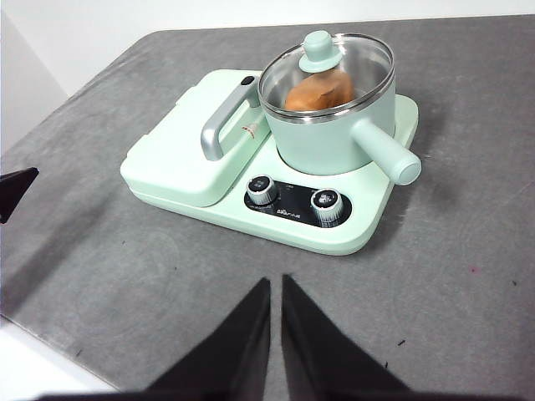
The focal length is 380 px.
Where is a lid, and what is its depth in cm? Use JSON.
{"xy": [363, 56], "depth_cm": 44.8}
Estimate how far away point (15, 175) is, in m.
0.494
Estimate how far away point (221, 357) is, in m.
0.076
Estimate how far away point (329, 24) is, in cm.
82.5
